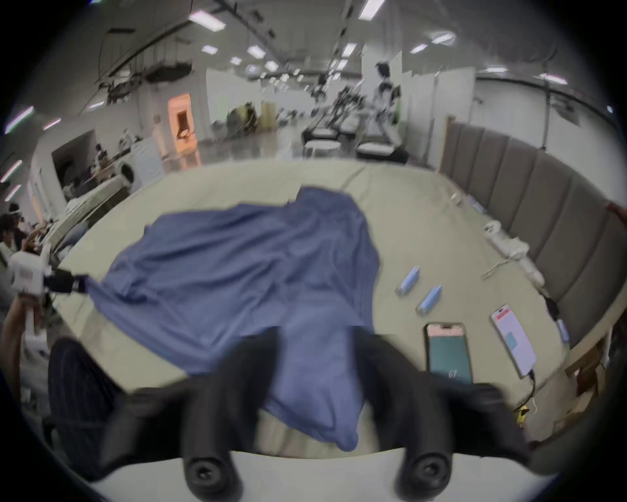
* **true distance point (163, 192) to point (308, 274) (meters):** 0.837
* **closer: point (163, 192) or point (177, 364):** point (177, 364)
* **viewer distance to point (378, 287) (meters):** 0.305
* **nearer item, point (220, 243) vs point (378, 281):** point (378, 281)
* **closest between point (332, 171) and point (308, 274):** point (308, 274)
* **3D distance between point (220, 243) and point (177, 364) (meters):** 0.266
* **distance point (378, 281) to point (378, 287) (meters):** 0.013
